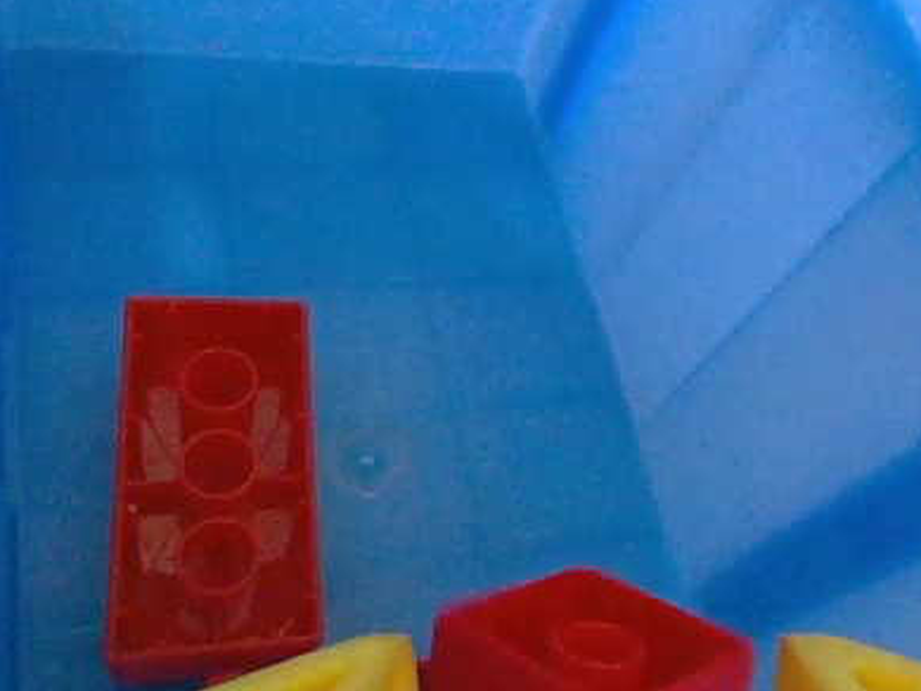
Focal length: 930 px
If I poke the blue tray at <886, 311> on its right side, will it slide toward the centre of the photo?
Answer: Yes
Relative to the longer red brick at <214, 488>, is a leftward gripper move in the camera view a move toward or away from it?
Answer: Toward
